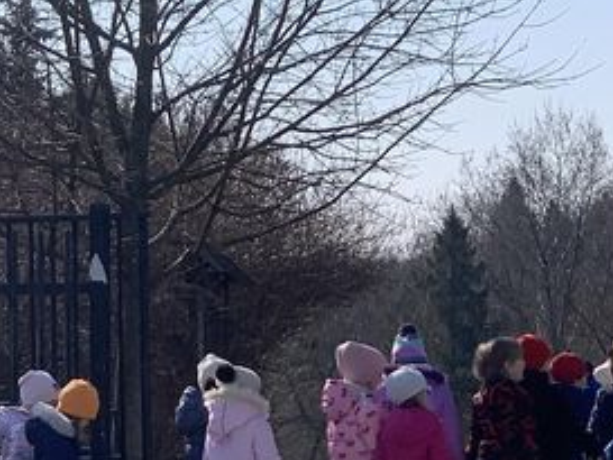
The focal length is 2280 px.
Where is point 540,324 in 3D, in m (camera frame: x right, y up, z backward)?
(5.77, -2.33, -56.81)

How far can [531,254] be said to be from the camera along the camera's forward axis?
57446 mm

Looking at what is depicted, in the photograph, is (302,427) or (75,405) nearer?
(75,405)

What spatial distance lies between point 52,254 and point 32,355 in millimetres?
764

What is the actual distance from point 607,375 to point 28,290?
14.3ft

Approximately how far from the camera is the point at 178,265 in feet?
64.9

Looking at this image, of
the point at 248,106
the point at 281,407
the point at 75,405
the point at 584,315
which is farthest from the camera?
the point at 584,315

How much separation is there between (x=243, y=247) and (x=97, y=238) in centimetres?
1426

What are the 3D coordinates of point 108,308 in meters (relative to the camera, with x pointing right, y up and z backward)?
(-1.27, -0.50, -14.59)

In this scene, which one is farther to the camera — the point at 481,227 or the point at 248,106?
the point at 481,227

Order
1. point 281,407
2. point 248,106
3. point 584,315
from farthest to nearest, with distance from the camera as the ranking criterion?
point 584,315
point 281,407
point 248,106

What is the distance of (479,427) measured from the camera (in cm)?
1501

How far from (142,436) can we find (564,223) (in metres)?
43.4

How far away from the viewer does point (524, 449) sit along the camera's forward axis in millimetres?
14869

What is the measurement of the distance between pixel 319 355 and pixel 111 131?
2895 centimetres

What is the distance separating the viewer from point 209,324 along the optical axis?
81.1 feet

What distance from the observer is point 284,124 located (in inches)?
706

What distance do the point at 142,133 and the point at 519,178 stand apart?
42.3m

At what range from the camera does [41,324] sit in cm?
1592

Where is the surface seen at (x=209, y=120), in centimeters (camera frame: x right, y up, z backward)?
(-75, 85, -1762)

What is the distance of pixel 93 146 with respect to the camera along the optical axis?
57.8 feet

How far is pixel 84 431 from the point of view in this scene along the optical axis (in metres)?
14.2

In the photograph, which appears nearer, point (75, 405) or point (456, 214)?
point (75, 405)
